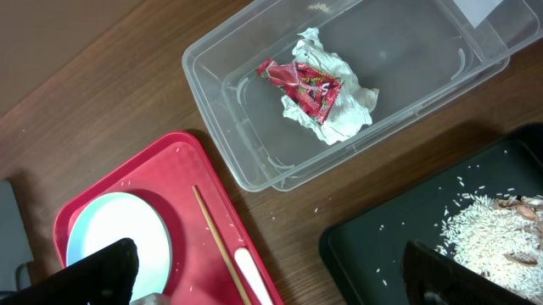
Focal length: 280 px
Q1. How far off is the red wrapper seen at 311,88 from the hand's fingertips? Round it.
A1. 26 cm

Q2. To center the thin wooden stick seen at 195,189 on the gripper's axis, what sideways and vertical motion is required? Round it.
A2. left by 11 cm, down by 14 cm

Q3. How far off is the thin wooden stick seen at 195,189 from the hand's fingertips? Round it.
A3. 32 cm

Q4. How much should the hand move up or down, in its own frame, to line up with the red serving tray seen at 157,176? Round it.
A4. down by 14 cm

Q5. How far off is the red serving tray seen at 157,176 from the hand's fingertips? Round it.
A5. 37 cm

